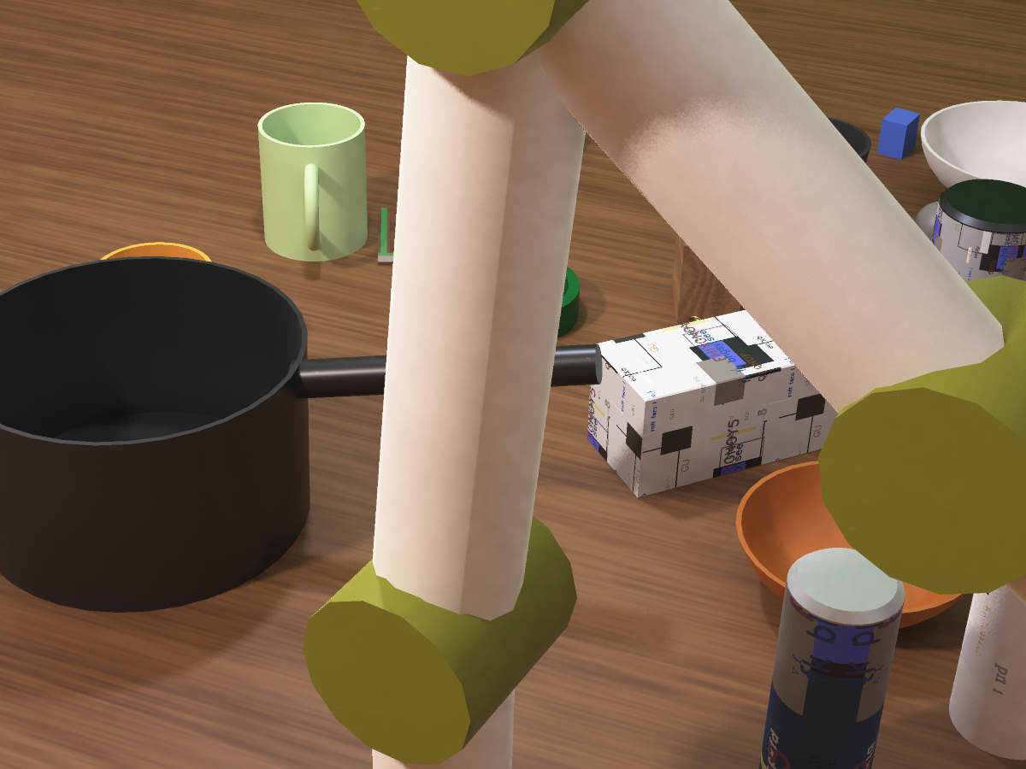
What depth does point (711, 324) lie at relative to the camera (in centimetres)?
108.0

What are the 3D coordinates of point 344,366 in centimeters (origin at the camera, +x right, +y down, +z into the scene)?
(-9.3, -1.0, 94.2)

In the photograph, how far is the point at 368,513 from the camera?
3.365 feet

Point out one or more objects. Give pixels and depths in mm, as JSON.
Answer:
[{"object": "pot", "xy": [156, 381], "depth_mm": 1090}, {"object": "mug", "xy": [313, 181], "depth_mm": 1218}]

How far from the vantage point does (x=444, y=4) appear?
0.495 m

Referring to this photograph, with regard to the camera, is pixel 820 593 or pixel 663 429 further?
pixel 663 429

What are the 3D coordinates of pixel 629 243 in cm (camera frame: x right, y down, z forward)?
(9.0, -10.8, 131.6)

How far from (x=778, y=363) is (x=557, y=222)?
0.507m

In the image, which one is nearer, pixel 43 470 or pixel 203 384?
pixel 43 470

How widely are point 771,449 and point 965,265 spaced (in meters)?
0.196

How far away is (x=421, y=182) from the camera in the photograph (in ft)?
1.803

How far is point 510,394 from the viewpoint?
59.0 centimetres

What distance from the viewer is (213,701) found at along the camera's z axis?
2.918ft

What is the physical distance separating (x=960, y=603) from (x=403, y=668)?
43.7cm

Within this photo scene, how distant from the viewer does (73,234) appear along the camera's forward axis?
130.6 centimetres

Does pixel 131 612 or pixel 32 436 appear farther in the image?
pixel 131 612

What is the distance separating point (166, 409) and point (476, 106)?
2.048 ft

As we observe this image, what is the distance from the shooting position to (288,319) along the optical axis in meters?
1.011
